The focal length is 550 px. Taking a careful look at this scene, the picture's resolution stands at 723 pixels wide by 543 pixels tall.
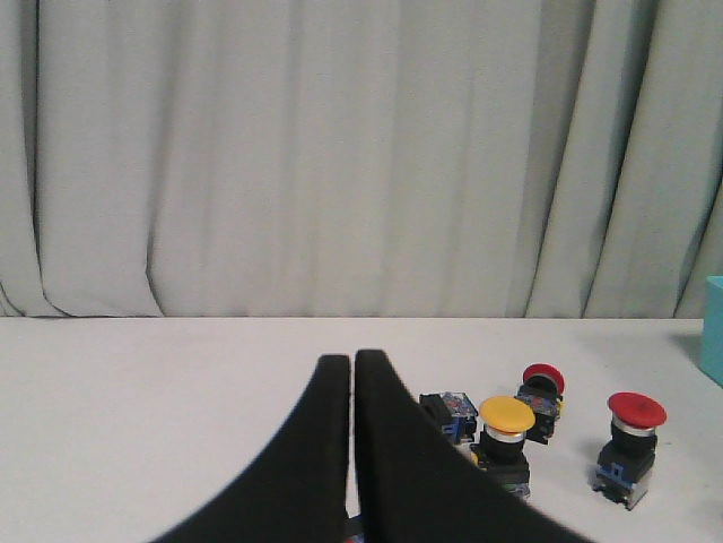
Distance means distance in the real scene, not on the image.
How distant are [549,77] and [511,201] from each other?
0.14 m

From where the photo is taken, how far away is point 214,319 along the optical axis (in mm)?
671

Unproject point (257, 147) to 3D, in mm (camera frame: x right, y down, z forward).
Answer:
(-115, -108, 604)

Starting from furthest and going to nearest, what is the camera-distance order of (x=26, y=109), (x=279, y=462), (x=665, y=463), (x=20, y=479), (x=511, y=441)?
(x=26, y=109) > (x=665, y=463) > (x=20, y=479) > (x=511, y=441) > (x=279, y=462)

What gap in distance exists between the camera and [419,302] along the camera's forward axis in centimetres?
69.6

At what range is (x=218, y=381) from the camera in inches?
21.40

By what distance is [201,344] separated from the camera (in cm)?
61.1

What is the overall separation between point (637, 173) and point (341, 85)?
1.168 feet

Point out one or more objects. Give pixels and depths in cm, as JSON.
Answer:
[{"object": "yellow button", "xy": [506, 416], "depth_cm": 38.5}]

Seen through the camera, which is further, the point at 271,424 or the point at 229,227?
the point at 229,227

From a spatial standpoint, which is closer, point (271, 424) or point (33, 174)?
point (271, 424)

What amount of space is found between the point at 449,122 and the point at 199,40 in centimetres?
27.4

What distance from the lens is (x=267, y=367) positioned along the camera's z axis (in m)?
0.57

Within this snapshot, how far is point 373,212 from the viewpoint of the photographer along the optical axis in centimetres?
64.4

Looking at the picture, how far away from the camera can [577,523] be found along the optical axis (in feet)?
1.30

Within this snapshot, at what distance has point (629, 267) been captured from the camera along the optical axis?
700mm

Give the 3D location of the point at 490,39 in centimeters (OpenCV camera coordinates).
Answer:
(13.5, -21.8, 58.6)
